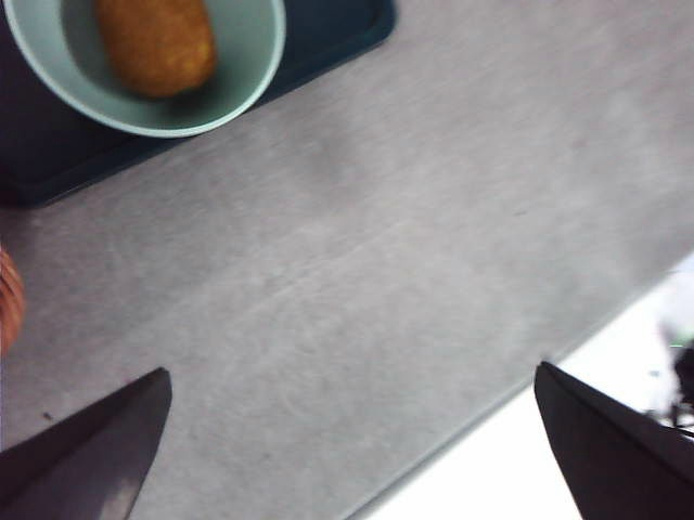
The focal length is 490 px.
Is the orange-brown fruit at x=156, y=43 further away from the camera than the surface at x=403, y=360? no
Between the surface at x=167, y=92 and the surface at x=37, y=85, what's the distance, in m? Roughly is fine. 0.08 metres
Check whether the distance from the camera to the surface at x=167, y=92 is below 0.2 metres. no
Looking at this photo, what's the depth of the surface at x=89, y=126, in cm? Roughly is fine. 27 centimetres
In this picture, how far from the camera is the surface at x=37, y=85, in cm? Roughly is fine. 27 centimetres
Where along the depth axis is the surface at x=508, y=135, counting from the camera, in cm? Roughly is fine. 36 centimetres
